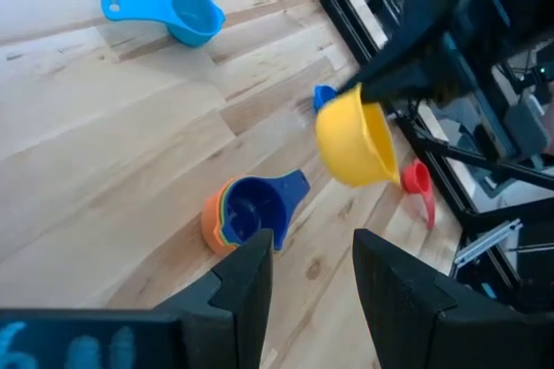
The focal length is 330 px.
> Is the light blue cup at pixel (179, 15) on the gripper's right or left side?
That's left.
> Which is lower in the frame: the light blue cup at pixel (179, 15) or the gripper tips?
In the frame, the gripper tips appear lower than the light blue cup at pixel (179, 15).
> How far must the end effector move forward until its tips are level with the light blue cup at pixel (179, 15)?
Approximately 34.1 centimeters.
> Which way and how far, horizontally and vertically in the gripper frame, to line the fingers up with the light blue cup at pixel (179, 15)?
It's 14.0 centimeters left and 11.3 centimeters up in the gripper's frame.
